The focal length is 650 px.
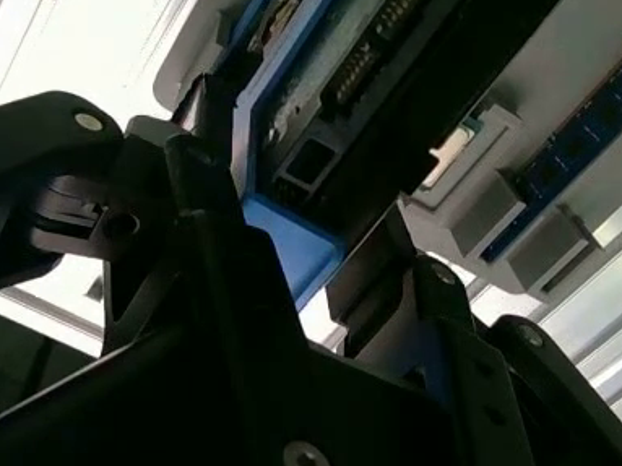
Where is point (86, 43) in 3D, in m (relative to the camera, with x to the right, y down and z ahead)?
(-0.091, -0.078, 0.250)

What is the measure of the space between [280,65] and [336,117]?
34 millimetres

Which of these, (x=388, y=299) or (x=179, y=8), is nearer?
(x=388, y=299)

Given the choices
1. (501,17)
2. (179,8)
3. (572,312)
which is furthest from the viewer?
(572,312)

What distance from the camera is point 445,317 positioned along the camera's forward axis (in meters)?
0.12

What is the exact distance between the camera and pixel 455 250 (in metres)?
0.31

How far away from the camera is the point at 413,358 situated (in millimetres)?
108

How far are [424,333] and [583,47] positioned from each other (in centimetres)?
19.7

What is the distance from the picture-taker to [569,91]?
271mm

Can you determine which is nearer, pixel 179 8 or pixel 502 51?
pixel 502 51

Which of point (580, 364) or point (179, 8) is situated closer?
point (179, 8)

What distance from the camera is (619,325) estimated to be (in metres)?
0.36

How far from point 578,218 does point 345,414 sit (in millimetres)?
250

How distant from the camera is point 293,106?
124 millimetres

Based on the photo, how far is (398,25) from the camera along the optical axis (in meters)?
0.11

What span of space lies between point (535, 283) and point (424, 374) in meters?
0.21

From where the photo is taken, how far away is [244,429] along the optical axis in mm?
69

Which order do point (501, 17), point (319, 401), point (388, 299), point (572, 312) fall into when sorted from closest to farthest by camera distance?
point (319, 401), point (501, 17), point (388, 299), point (572, 312)

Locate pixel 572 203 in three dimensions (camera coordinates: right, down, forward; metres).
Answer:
(0.117, -0.014, 0.303)

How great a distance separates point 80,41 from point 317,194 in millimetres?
177

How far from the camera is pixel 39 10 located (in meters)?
0.24

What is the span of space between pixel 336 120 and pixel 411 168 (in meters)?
0.02

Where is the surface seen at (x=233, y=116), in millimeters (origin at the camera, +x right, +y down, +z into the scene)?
(-17, -26, 141)
